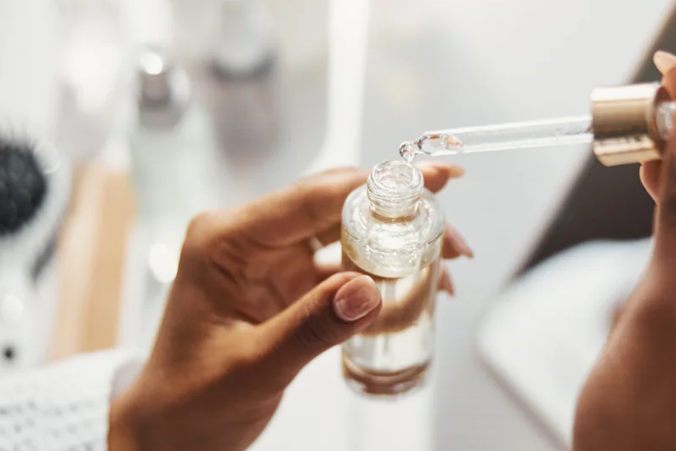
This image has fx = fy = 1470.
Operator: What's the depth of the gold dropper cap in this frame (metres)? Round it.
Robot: Roughly 0.44 m.
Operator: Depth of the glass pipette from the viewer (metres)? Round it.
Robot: The depth is 0.46 m.
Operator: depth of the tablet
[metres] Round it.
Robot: Depth: 0.59 m.
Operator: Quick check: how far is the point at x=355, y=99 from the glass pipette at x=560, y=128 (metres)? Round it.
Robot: The distance is about 0.20 m.
